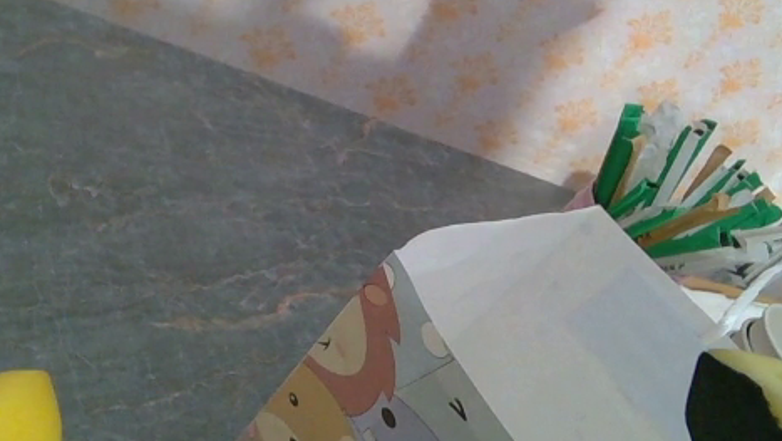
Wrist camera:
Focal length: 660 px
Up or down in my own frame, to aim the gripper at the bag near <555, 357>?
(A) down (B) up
A
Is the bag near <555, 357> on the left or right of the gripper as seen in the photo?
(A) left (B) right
B
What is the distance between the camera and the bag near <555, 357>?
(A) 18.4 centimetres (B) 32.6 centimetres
A
